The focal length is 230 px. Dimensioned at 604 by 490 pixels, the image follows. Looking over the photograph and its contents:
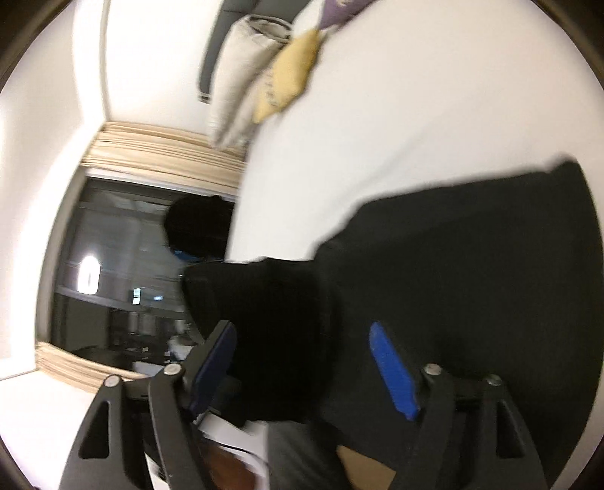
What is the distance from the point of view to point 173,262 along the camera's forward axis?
2.186m

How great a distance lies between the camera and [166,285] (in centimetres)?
213.3

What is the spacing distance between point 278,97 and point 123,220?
213.7cm

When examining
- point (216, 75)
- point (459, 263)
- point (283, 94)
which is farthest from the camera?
point (216, 75)

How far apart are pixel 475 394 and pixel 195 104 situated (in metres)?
2.496

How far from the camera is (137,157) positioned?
5.375ft

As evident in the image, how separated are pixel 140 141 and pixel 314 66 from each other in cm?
197.7

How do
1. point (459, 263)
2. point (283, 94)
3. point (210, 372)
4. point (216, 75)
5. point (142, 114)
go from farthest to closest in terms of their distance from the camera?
point (142, 114) → point (216, 75) → point (283, 94) → point (459, 263) → point (210, 372)

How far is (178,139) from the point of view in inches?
74.08

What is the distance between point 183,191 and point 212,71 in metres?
1.140

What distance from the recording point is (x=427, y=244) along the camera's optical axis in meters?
0.141

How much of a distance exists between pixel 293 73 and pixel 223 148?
3.653 feet

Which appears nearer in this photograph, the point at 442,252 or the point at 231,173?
the point at 442,252

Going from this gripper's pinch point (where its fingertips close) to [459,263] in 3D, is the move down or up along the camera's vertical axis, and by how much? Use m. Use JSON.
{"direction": "up", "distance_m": 0.033}

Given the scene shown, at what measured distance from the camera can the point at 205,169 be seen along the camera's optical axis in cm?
198.2

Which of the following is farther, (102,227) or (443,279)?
(102,227)

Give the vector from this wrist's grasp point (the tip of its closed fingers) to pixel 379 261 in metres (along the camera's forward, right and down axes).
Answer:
(0.046, 0.061, -0.034)

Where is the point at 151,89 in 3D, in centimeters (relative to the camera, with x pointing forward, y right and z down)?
(142.8, -141.7, -161.1)

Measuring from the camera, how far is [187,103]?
1689 mm

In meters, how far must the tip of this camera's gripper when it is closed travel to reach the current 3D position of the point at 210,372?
0.067

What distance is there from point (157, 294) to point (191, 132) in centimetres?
173.2

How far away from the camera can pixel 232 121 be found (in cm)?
133.5

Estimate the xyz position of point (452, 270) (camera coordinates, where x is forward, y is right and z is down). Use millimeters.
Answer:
(121, 94, 8)

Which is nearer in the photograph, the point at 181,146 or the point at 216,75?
the point at 216,75

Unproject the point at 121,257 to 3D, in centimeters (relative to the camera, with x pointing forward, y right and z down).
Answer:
(187.6, -183.4, 0.1)

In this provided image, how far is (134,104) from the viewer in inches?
59.89

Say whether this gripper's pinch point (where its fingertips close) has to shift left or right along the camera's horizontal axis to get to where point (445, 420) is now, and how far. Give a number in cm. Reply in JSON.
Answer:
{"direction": "right", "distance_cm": 3.6}
